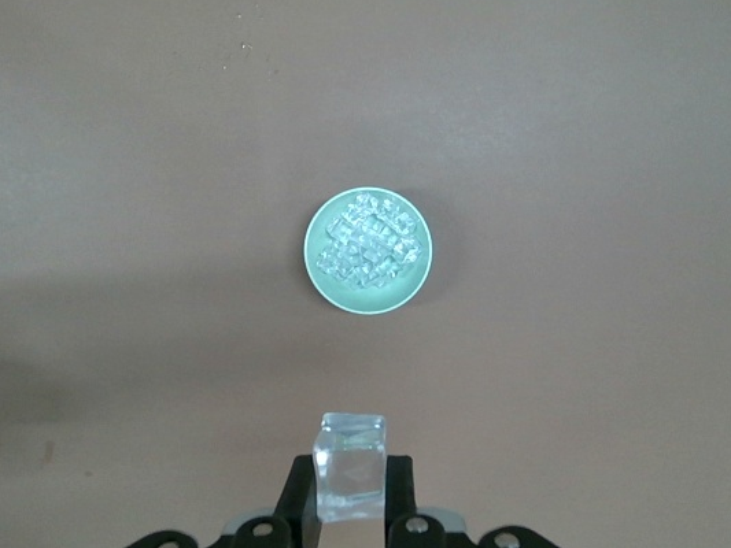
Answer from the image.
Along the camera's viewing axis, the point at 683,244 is 597 mm out.
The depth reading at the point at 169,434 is 650 mm.
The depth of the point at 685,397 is 629 mm.
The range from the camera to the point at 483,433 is 642 mm.
